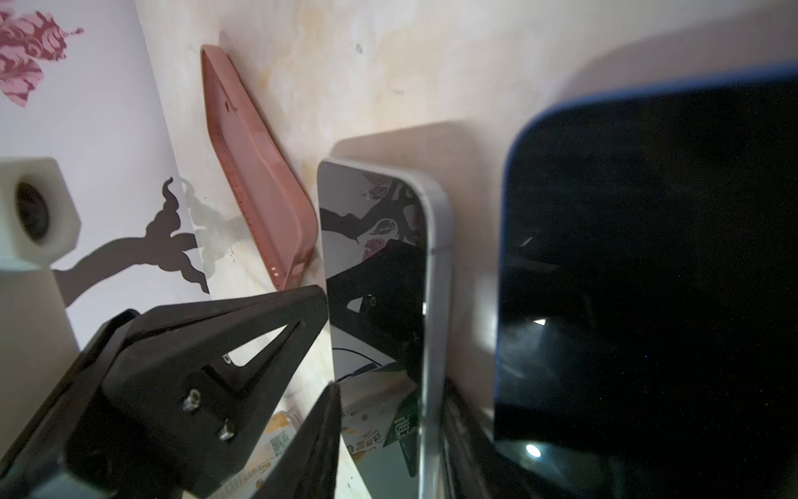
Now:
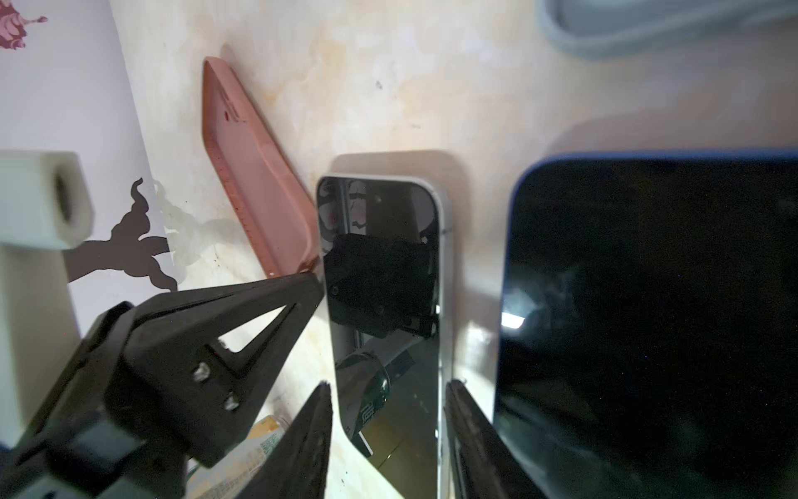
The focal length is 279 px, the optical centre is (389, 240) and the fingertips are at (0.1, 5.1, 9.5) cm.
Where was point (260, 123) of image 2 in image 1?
[254, 110]
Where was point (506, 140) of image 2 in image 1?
[502, 94]
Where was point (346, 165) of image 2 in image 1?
[339, 153]
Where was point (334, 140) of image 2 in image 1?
[320, 120]
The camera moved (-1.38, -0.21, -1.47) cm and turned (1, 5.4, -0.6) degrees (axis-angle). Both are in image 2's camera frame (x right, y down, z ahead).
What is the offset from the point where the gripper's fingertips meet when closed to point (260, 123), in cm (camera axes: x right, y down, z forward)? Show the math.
Match in image 1: (254, 110)
Lens distortion: small
Corrected for the turn = (254, 110) rotated by (-1, -5.4, 0.6) degrees = (223, 108)
Disparity in x = 223 − 260 = -37 px
Pixels from centre = 223 − 389 = -166 px
Depth = (focal length × move right − pixels from centre × move ahead) / disparity = (279 × (-1.38) − (-166) × (-1.47)) / (-37) = (-385.02 − 244.02) / (-37) = -629.04 / (-37) = 17.0 cm
Right of the camera ≈ -7.8 cm
Down from the camera ≈ -6.6 cm
Offset = (right, down, depth) − fingertips = (-7.8, -6.6, 17.0) − (0.1, 5.1, 9.5) = (-7.9, -11.7, 7.5) cm
If I closed now, would that point be between the fingertips? no
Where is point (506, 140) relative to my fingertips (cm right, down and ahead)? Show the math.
Match in image 1: (502, 94)
Lens distortion: small
Corrected for the turn = (502, 94) rotated by (-1, -5.4, 0.6) degrees = (473, 106)
Disparity in y = 106 − 140 = -34 px
Pixels from centre = 106 − 240 = -134 px
Depth = (focal length × move down − pixels from centre × move ahead) / disparity = (279 × (-0.21) − (-134) × (-1.47)) / (-34) = (-58.59 − 196.98) / (-34) = -255.57 / (-34) = 7.5 cm
Right of the camera ≈ 3.2 cm
Down from the camera ≈ -2.5 cm
Offset = (right, down, depth) − fingertips = (3.2, -2.5, 7.5) − (0.1, 5.1, 9.5) = (3.1, -7.6, -2.0) cm
If I closed now, would that point be between the fingertips? no
